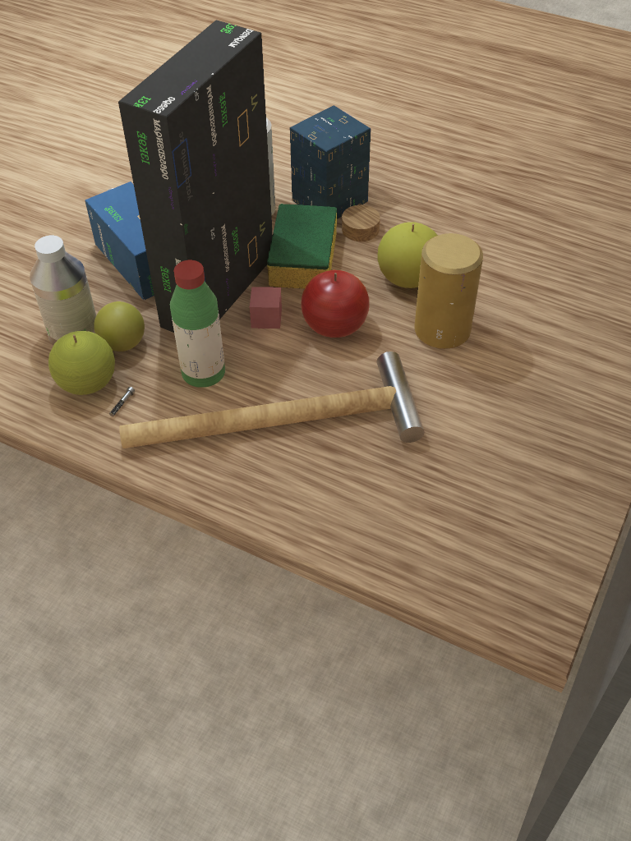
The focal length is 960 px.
Find which of the box at (330, 160) and the hammer at (292, 412) lies farther from the camera. Answer in a sentence. Answer: The farther one is the box.
Distance of the sponge at (301, 245) from the lens? Tell me briefly. Answer: 1.170 m from the camera.
Who's farther from the camera here, the spot at (97, 12) or the spot at (121, 436)? Answer in a sentence. Answer: It would be the spot at (97, 12).
What's the 3D distance the sponge at (301, 245) to the spot at (385, 277)? Tell me briefly. Answer: Estimated: 0.110 m.
Could you figure out which of the bottle at (61, 290) and the spot at (347, 190) is farther away? Answer in a sentence. Answer: My answer is the spot at (347, 190).
Between the box at (330, 160) and the hammer at (292, 412), how far is it? Tell me briefly. Answer: Just about 0.351 m.
does the camera sit more than 0.62 m from the spot at (326, 292)
Reply YES or NO. Answer: YES
